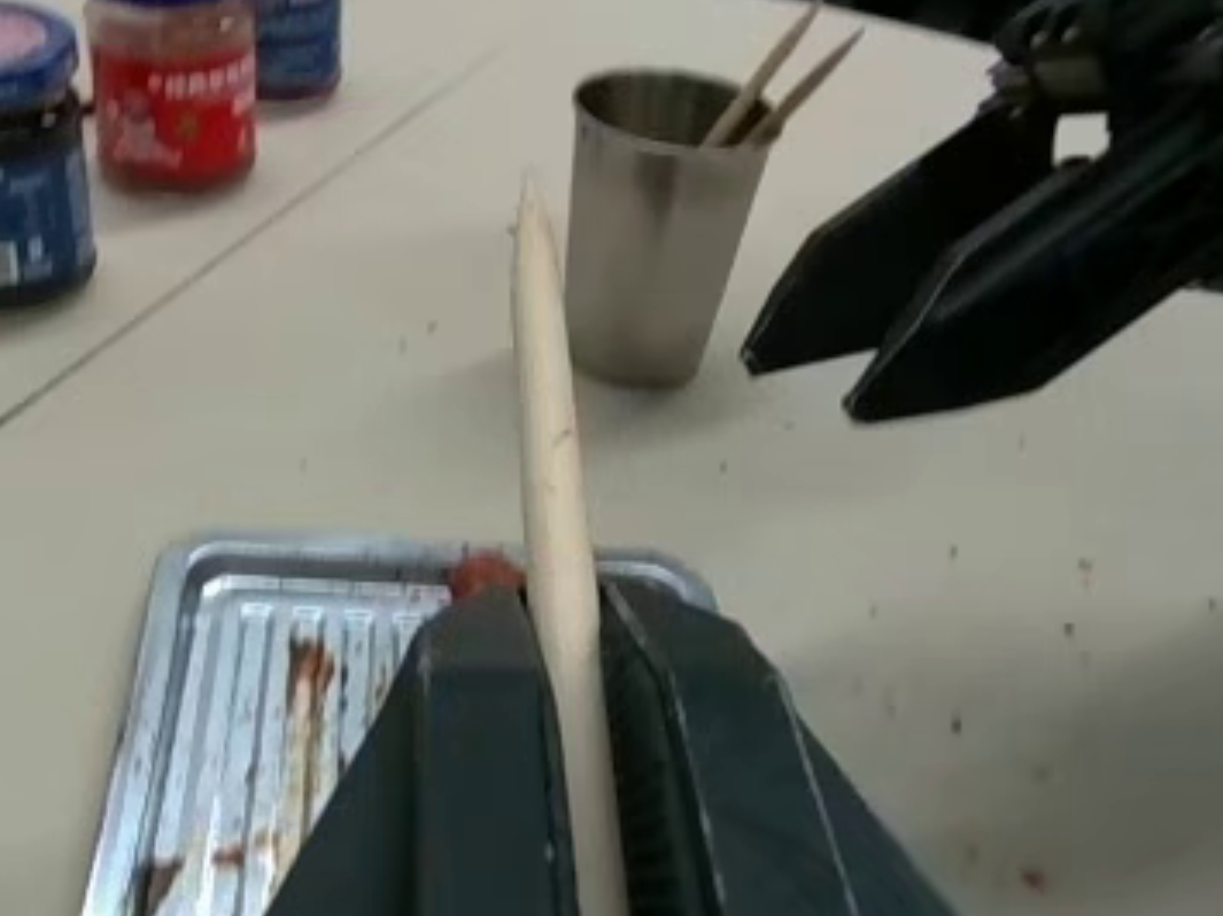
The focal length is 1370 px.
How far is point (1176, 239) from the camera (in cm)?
23.1
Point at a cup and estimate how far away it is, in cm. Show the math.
Position in the image: (670, 225)
Edges: (655, 387), (674, 75)
Span in pixels = √((674 - 655)² + (387 - 75)²) = 313 px
True span ≈ 9.7 cm
Depth = focal length · true span / span in pixels = 1370 · 9.7 / 313 = 42.5 cm
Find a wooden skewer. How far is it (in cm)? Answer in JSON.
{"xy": [556, 597], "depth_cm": 9.4}
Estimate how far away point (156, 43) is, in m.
0.472
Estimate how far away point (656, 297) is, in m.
0.414
